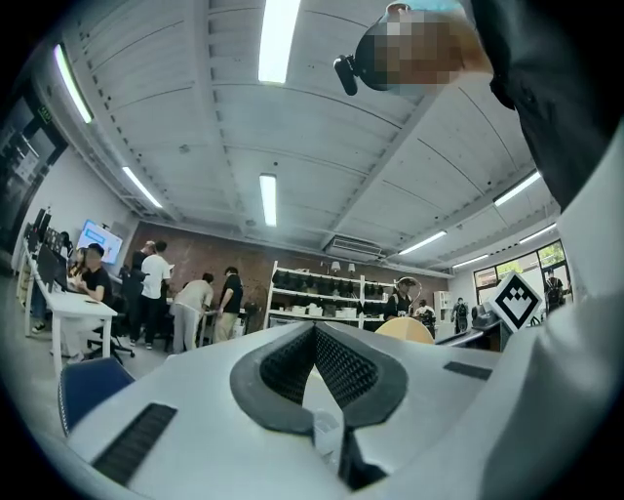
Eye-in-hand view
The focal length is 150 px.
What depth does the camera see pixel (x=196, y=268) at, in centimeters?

308 cm from the camera.

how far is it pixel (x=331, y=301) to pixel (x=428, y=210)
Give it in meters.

Somewhere around 2.67 m.

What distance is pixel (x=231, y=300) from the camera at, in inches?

It's about 81 in away.

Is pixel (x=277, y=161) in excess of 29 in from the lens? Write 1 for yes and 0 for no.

1

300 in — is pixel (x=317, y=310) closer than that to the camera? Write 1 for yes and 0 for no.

1

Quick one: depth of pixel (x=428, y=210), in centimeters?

The depth is 226 cm.

